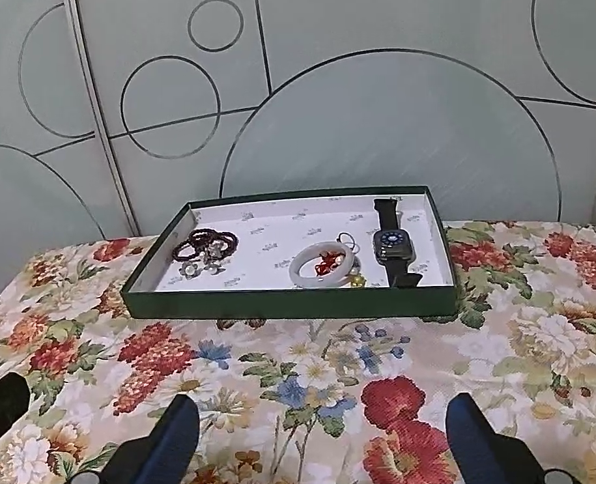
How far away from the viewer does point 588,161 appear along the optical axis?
0.443m

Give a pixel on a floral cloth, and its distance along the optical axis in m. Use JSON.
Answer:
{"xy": [585, 367], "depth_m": 0.256}

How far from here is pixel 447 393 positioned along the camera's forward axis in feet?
0.870

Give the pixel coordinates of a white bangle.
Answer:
[322, 267]

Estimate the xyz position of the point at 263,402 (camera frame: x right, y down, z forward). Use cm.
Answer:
(-2.7, 11.9, 28.4)

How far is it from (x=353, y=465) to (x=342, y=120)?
38.9 cm

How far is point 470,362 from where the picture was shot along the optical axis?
287 mm

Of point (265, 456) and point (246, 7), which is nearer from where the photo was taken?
point (265, 456)

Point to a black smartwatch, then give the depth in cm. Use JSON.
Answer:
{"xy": [393, 246], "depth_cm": 40.7}

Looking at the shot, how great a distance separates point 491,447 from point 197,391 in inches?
10.58

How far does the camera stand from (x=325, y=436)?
252mm

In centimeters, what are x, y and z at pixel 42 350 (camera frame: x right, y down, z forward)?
(-28.9, 10.9, 37.0)

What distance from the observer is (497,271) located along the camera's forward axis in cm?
38.0

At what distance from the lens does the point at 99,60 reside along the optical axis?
1.531ft

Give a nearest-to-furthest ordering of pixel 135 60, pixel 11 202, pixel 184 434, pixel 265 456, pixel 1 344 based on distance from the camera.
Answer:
pixel 184 434 < pixel 265 456 < pixel 1 344 < pixel 135 60 < pixel 11 202

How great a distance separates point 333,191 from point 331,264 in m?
0.132

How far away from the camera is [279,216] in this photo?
0.535 meters

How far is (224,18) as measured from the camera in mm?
428

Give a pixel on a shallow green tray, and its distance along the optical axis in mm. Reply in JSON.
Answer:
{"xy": [286, 305], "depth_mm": 353}

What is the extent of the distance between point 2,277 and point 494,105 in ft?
3.152

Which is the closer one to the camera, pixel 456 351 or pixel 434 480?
pixel 434 480
